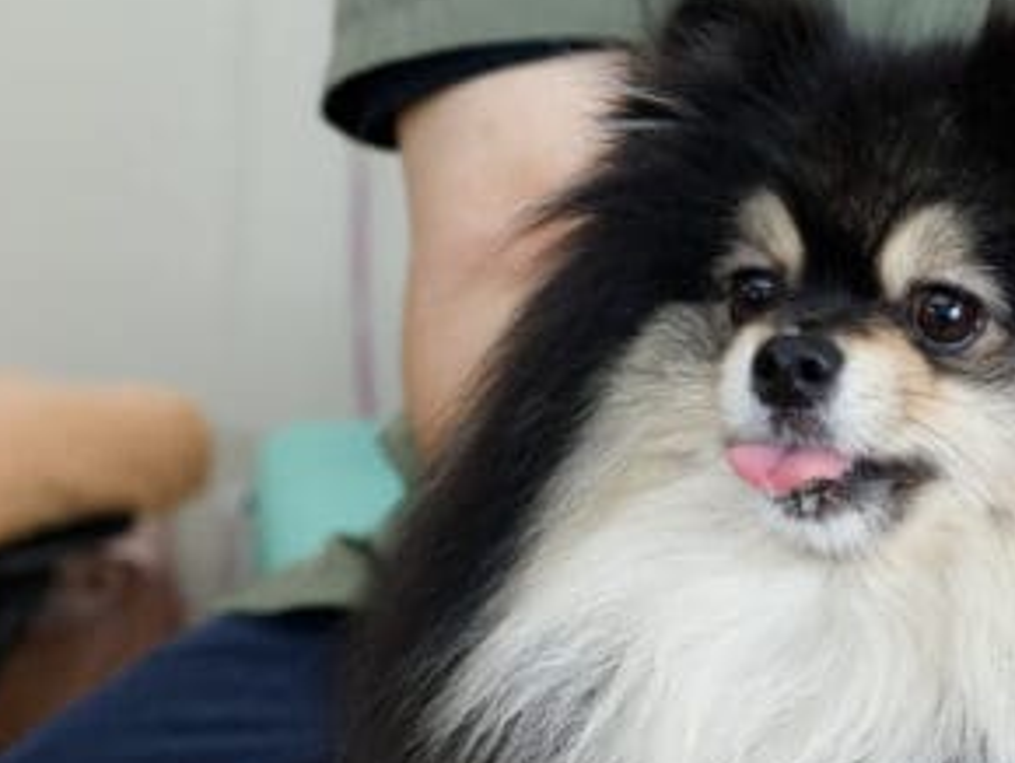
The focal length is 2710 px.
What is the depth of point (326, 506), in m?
2.408
